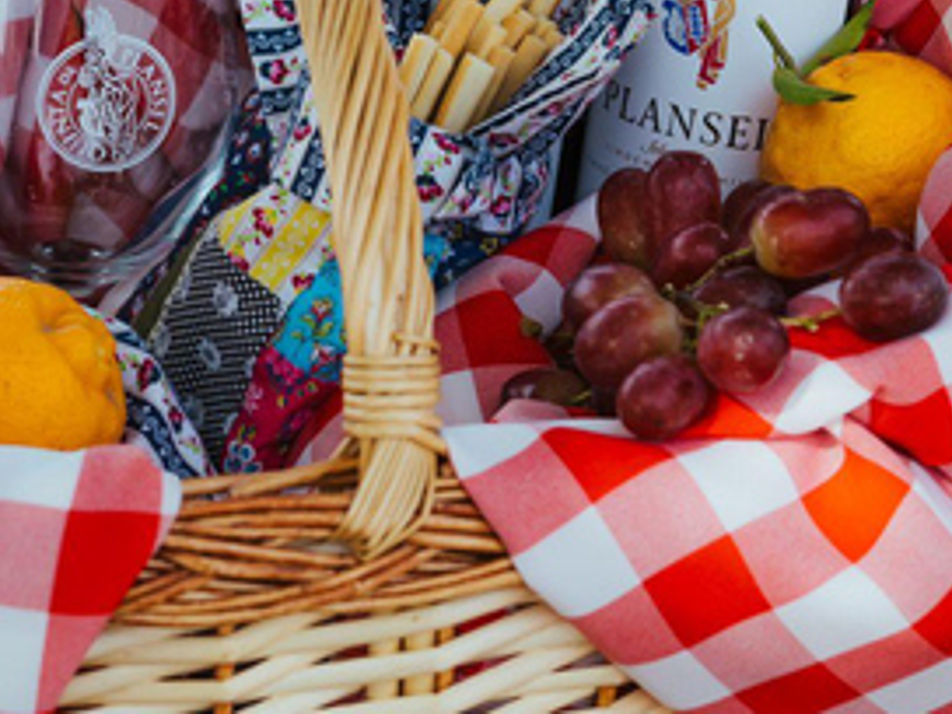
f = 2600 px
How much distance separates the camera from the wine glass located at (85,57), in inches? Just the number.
31.8
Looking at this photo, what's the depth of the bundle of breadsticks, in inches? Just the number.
33.8
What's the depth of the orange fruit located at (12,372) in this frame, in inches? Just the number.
28.8
